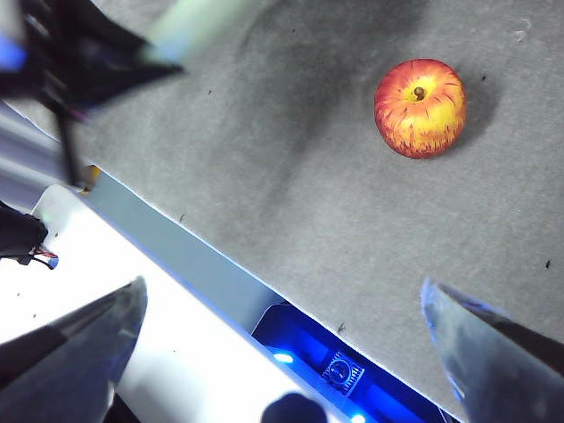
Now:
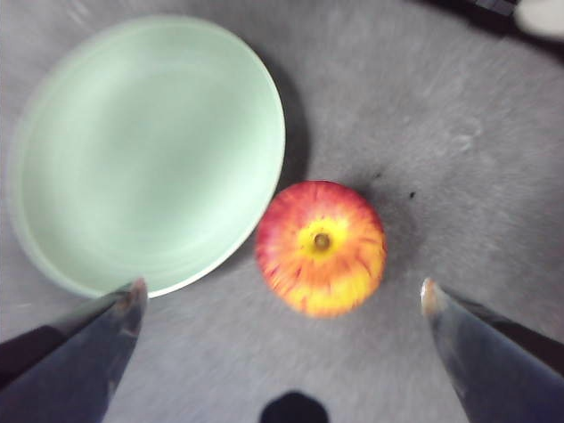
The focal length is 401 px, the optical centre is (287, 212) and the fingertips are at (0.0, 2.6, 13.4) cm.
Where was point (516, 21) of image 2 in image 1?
out of view
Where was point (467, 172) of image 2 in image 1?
[523, 54]
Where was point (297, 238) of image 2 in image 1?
[402, 93]
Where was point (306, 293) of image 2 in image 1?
[412, 120]
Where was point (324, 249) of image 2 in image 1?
[421, 96]
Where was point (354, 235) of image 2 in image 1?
[440, 82]
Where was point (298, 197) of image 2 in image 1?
[400, 69]
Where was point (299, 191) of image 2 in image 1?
[400, 66]
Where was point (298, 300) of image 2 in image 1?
[407, 127]
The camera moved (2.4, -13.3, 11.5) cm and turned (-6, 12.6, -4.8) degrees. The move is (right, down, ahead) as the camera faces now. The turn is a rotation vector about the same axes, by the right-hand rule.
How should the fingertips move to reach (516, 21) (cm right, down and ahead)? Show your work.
Same point in image 1: out of view, so can't triangulate
Depth ≈ 24.8 cm
Right of the camera = (x - centre x) * depth / focal length = (516 - 287) * 24.8 / 401 = 14.2 cm
Down from the camera = (y - centre y) * depth / focal length = (21 - 212) * 24.8 / 401 = -11.8 cm
From the fingertips = (right, down, depth) - fingertips = (14.2, -11.8, 24.8) - (0.0, 2.6, 13.4) = (14.2, -14.4, 11.4) cm
Is that point where the fingertips would close? no
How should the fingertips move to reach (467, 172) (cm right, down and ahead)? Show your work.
Same point in image 1: (523, 54)
Lens distortion: small
Corrected for the turn = (523, 54) rotated by (6, -12.6, 4.8) degrees = (436, 38)
Parallax in y = 38 - 172 = -134 px
Pixels from centre = 38 - 212 = -174 px
Depth = (focal length * move down - pixels from centre * move ahead) / parallax = (401 * (-13.3) - (-174) * 11.5) / (-134) = (-5333.3 - (-2001)) / (-134) = -3332.3 / (-134) = 24.9 cm
Right of the camera = (x - centre x) * depth / focal length = (467 - 287) * 24.9 / 401 = 11.2 cm
Down from the camera = (y - centre y) * depth / focal length = (172 - 212) * 24.9 / 401 = -2.5 cm
From the fingertips = (right, down, depth) - fingertips = (11.2, -2.5, 24.9) - (0.0, 2.6, 13.4) = (11.2, -5.1, 11.5) cm
Is that point where the fingertips would close? no
